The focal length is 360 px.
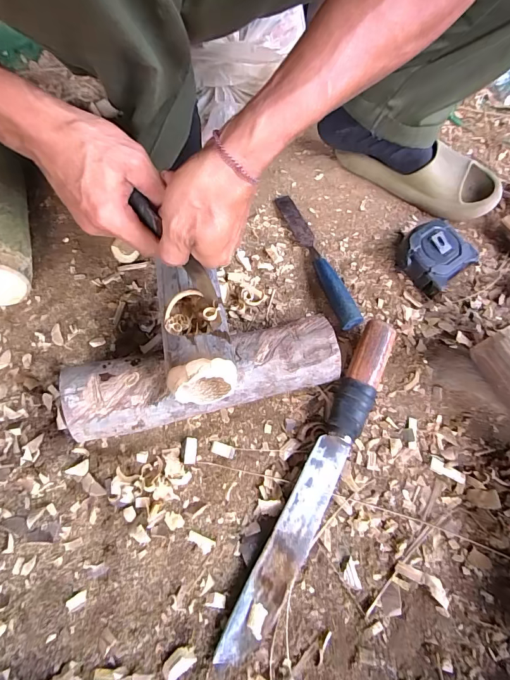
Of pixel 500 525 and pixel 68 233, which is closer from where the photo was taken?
pixel 500 525

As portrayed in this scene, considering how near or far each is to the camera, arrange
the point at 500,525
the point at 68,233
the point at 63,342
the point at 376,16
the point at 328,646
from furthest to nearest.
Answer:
the point at 68,233, the point at 63,342, the point at 500,525, the point at 328,646, the point at 376,16

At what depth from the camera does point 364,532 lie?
0.36 meters

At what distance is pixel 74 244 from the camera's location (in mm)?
484

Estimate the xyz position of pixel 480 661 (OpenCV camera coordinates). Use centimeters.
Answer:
(19.3, 27.5, 31.0)

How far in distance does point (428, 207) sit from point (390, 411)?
30.9 centimetres

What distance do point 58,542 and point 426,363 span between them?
0.42 m

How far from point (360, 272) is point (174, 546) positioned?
37.9 centimetres

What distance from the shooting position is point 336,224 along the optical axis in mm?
513

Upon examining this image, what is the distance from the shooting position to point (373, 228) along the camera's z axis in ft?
1.68

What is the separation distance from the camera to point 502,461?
14.98 inches

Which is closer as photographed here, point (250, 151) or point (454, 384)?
point (250, 151)

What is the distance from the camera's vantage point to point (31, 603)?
0.32 metres

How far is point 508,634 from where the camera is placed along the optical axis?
317 mm

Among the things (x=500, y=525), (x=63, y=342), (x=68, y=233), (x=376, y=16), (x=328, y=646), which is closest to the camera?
(x=376, y=16)

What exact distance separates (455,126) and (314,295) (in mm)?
431

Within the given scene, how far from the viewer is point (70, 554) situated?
332 millimetres

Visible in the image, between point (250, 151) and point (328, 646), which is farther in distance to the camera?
point (328, 646)

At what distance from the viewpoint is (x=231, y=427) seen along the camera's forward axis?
15.33 inches

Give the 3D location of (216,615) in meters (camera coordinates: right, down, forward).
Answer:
(-0.034, 0.241, 0.318)

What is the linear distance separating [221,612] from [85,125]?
1.331 feet

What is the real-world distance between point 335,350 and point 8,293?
14.63 inches

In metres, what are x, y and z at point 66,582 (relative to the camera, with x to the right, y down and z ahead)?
(-0.168, 0.216, 0.322)
